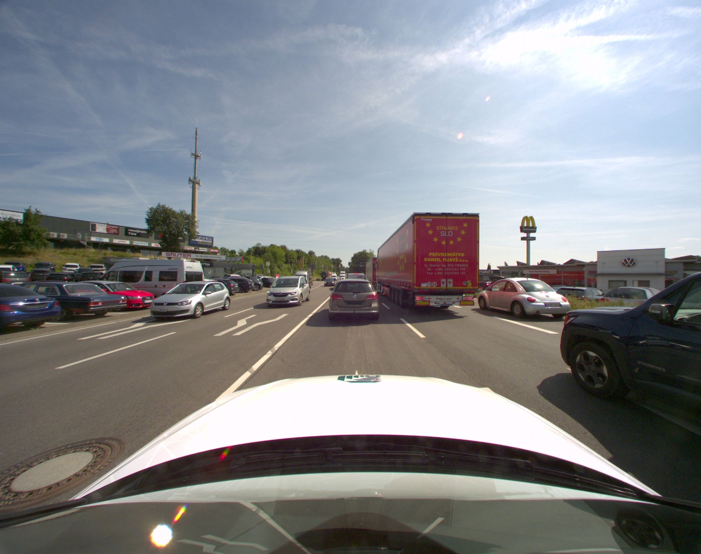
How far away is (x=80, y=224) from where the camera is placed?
5955 cm

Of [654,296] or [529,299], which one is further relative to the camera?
[529,299]

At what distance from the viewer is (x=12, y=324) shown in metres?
7.56

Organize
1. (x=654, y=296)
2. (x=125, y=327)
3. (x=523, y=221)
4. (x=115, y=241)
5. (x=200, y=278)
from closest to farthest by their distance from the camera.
(x=654, y=296) < (x=125, y=327) < (x=200, y=278) < (x=523, y=221) < (x=115, y=241)

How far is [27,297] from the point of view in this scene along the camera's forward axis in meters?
8.01

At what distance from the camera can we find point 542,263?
3854 centimetres

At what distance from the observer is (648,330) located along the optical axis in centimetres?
269

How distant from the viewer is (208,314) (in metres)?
11.1

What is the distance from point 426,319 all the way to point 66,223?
8295cm

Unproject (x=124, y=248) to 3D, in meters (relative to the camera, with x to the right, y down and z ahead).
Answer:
(-58.19, -6.78, 66.07)

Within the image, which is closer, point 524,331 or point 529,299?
point 524,331

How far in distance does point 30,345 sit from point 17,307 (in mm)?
2534

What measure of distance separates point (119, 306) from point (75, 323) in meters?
2.20

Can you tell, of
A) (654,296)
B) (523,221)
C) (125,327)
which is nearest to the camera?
(654,296)

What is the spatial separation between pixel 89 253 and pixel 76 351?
229ft

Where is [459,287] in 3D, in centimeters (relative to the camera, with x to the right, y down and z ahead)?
(401, 44, 1016)

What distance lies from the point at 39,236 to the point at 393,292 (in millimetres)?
67699

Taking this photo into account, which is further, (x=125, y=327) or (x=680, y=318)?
(x=125, y=327)

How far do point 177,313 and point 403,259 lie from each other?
9.66 metres

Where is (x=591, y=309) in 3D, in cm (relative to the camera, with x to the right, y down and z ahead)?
(313, 44, 349)

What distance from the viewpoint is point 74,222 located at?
58809mm

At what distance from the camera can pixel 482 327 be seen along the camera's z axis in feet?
25.2

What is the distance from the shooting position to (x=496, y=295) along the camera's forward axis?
11.2 m
